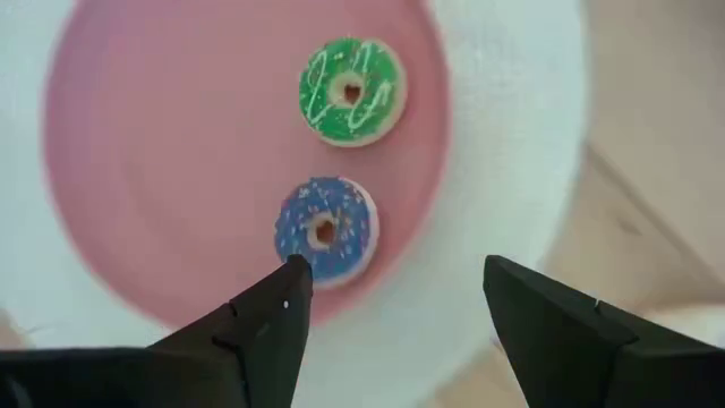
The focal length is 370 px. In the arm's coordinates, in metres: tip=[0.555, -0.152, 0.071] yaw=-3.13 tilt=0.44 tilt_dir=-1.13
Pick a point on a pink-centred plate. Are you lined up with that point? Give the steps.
Pink-centred plate: pixel (135, 170)
Where the gripper would land: (413, 250)
Offset right in the image: about -0.143 m
Offset up in the image: about 0.040 m
Image right, in the arm's axes = (cos(yaw), sin(yaw)) = (cos(-3.13), sin(-3.13)) = (-1.000, -0.012)
Image up, in the arm's axes = (-sin(yaw), cos(yaw)) = (0.012, -1.000)
Move = offset right * image right + offset up * image up = -0.143 * (-1.000, -0.012) + 0.040 * (0.012, -1.000) = (0.143, -0.038) m
New position = tip + move = (0.555, -0.152) + (0.143, -0.038) = (0.698, -0.190) m
Distance to move = sqrt(0.143^2 + (-0.038)^2) = 0.148 m
Lined up (within 0.02 m)? 0.148 >= 0.02, so no
